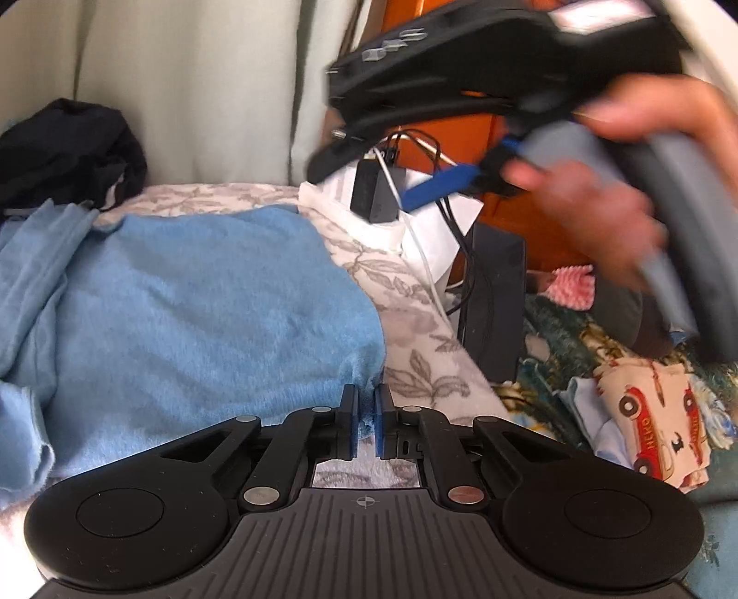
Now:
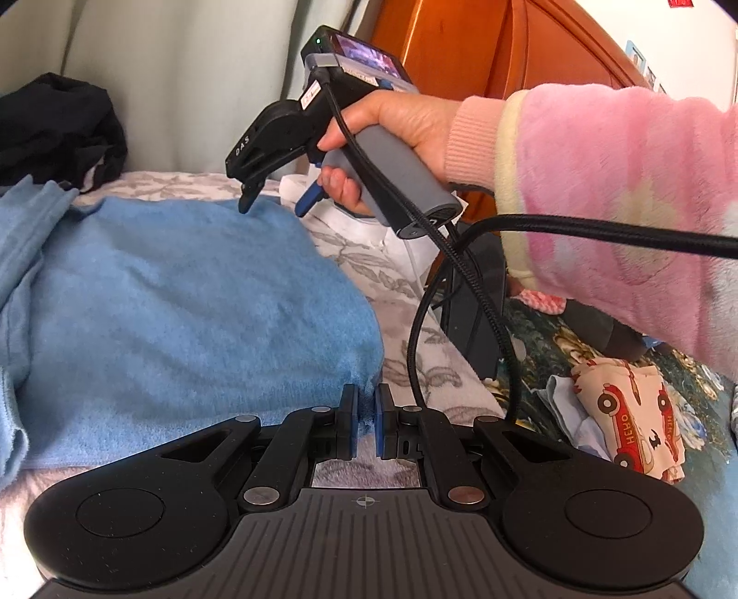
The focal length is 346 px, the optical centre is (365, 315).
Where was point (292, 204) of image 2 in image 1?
[311, 211]
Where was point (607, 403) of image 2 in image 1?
[628, 406]
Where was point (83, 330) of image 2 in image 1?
[104, 349]
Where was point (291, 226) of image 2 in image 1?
[308, 234]
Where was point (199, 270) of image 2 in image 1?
[214, 286]
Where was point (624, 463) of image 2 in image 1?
[643, 468]
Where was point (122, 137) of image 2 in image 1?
[139, 153]
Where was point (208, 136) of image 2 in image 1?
[225, 147]
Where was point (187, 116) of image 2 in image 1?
[203, 129]
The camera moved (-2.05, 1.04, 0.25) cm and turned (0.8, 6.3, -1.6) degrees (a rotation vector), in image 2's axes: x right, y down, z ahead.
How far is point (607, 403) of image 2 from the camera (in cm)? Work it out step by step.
In image 1: (628, 406)
Lens distortion: too large to triangulate
Depth by eye ≈ 28.6 cm
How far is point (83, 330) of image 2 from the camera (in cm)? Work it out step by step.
In image 1: (104, 349)
Lens distortion: too large to triangulate
Depth by eye ≈ 15.1 cm
